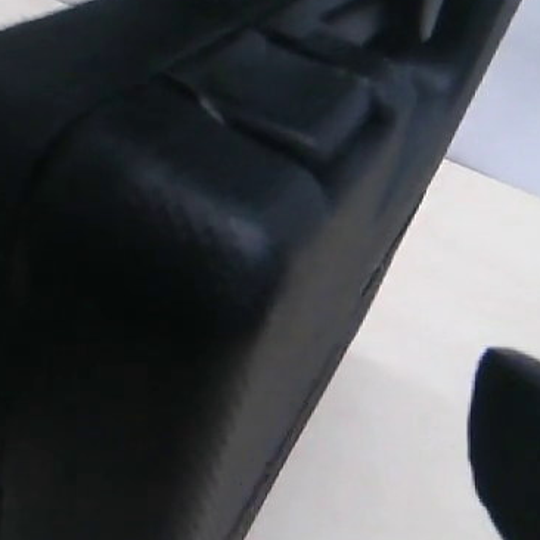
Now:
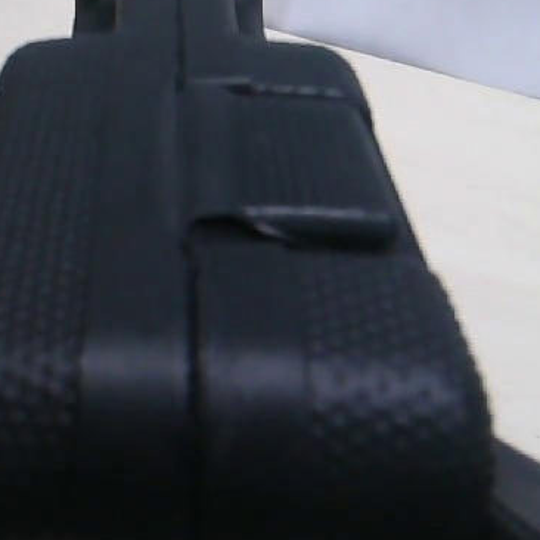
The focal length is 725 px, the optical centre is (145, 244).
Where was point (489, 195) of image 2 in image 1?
[513, 285]
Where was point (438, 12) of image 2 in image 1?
[478, 113]
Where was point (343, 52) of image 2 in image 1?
hidden
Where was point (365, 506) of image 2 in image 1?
on the gripper
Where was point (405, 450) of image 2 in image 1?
on the gripper
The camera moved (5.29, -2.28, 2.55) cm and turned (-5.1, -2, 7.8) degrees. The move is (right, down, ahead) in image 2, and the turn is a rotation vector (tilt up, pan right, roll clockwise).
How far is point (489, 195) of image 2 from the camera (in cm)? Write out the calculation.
Match in image 1: (513, 285)
Lens distortion: small
With the camera's turn undone = (513, 285) rotated by (5.1, 2, -7.8) degrees = (544, 168)
Disparity in x = 544 - 489 = 55 px
Pixels from centre = 544 - 145 = 399 px
Depth = (focal length · move right - pixels from centre · move ahead) / disparity = (725 · 5.29 - 399 · 2.55) / 55 = (3835.25 - 1017.45) / 55 = 2817.8 / 55 = 51.2 cm
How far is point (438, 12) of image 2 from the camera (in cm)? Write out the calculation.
Match in image 1: (478, 113)
Lens distortion: small
With the camera's turn undone = (478, 113) rotated by (5.1, 2, -7.8) degrees = (491, -6)
Disparity in x = 491 - 438 = 53 px
Pixels from centre = 491 - 145 = 346 px
Depth = (focal length · move right - pixels from centre · move ahead) / disparity = (725 · 5.29 - 346 · 2.55) / 53 = (3835.25 - 882.3) / 53 = 2952.95 / 53 = 55.7 cm
